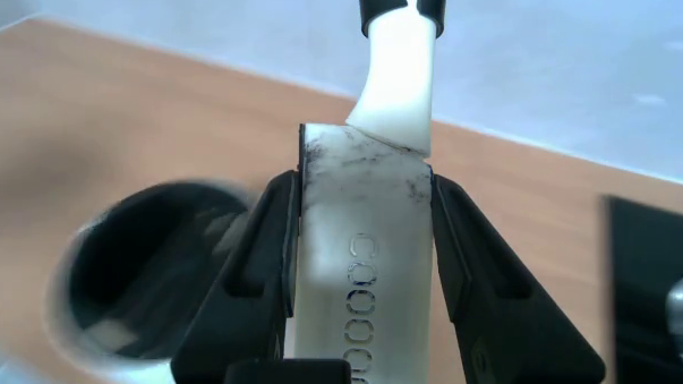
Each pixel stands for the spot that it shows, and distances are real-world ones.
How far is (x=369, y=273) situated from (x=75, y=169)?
66.4 centimetres

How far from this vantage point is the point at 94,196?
563mm

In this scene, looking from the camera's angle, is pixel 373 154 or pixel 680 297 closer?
pixel 373 154

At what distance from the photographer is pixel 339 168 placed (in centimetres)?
11.9

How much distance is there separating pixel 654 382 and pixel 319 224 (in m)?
0.50

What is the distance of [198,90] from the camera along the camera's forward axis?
0.77m

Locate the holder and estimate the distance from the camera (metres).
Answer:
(146,274), 0.258 metres

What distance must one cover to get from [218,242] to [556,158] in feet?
1.90

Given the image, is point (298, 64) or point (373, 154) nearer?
point (373, 154)

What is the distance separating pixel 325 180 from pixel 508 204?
1.746ft

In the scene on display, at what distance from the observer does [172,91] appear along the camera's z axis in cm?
76.6

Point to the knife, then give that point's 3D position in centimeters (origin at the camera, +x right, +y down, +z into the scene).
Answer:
(365, 274), at (0.7, 2.6, 11.5)

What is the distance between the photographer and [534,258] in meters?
0.51

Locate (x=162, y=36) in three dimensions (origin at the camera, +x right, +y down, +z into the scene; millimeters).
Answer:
(-387, -336, 798)

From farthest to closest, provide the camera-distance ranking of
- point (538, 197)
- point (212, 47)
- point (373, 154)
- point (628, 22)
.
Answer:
point (212, 47), point (538, 197), point (628, 22), point (373, 154)

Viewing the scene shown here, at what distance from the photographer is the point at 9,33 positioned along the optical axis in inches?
34.32

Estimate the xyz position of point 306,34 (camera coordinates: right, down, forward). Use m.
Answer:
(-0.062, -0.276, 0.653)

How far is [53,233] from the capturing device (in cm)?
51.5

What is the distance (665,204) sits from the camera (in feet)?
1.90
